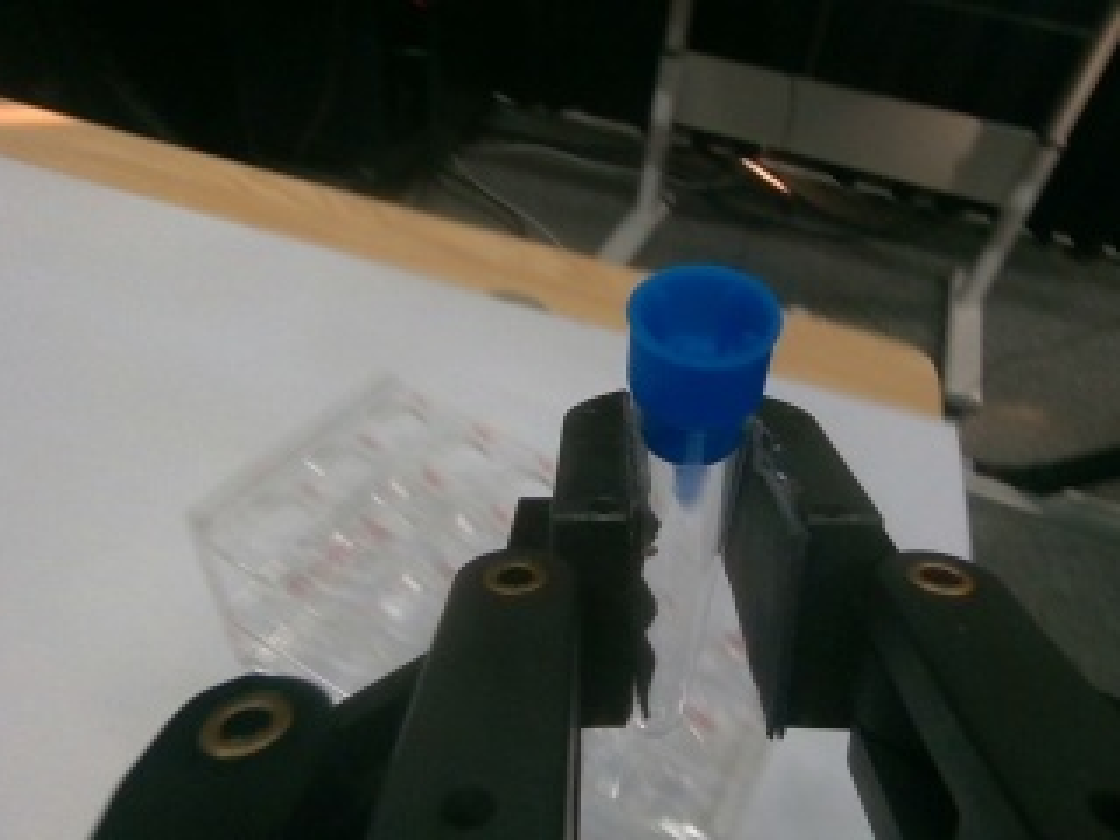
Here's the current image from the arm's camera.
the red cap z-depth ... not visible
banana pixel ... banana not visible
the toothpaste tube_width ... can't see any toothpaste tube
